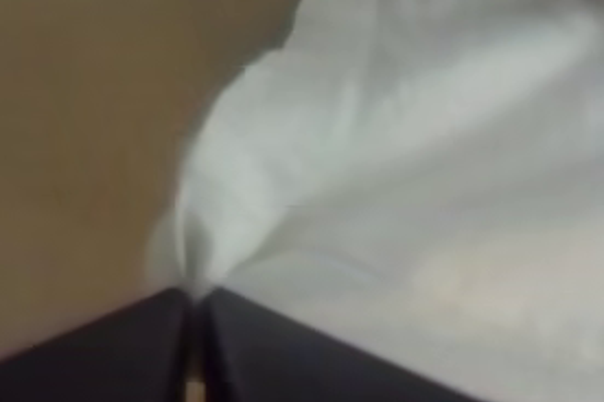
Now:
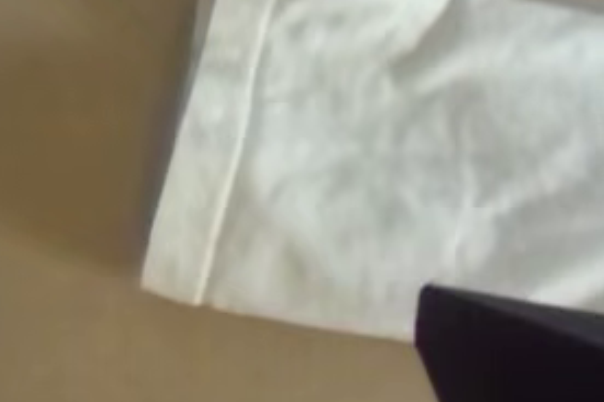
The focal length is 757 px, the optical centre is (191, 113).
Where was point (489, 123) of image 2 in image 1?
out of view
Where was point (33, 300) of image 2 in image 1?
out of view
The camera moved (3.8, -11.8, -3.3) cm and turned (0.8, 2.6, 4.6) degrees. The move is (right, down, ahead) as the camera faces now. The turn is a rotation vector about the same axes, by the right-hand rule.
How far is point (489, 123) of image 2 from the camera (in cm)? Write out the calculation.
In image 1: out of view, so can't triangulate
Depth: about 27.5 cm
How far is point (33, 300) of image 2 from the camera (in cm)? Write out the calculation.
In image 1: out of view, so can't triangulate
Depth: about 26.4 cm
